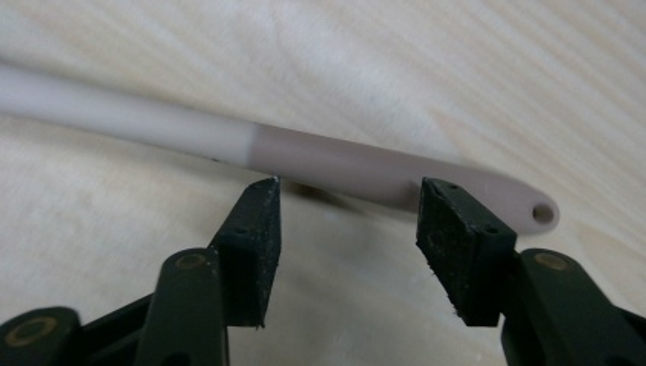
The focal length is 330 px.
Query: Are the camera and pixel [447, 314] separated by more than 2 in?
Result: Yes.
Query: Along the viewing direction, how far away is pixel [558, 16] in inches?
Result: 5.5 in.
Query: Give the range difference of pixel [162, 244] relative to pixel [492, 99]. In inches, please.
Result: -0.9 in.
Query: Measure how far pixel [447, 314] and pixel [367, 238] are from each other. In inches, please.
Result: 1.9 in.
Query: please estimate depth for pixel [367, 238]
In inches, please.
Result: 5.0 in.
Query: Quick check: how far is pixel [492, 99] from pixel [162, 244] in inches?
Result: 5.4 in.
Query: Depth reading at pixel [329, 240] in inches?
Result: 4.8 in.
